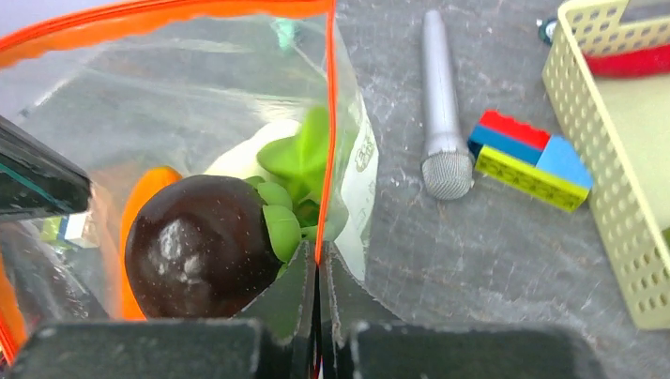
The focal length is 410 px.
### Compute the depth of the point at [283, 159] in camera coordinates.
18.3 centimetres

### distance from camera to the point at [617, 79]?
42.8 centimetres

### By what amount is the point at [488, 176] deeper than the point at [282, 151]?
21.8 centimetres

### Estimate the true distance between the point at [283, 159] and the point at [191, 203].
5.3 centimetres

